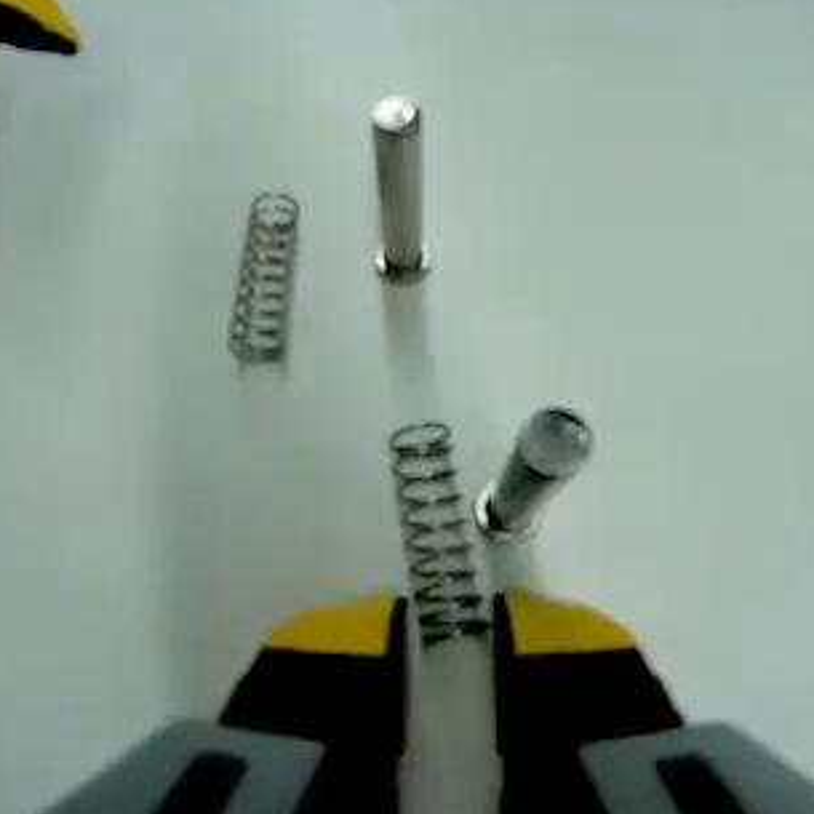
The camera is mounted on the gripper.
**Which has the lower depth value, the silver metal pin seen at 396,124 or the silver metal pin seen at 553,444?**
silver metal pin seen at 553,444

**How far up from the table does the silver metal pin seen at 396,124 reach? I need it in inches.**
2.3

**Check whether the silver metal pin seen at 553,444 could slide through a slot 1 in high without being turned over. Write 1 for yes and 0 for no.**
0

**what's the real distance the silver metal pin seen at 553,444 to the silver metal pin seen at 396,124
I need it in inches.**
3.0

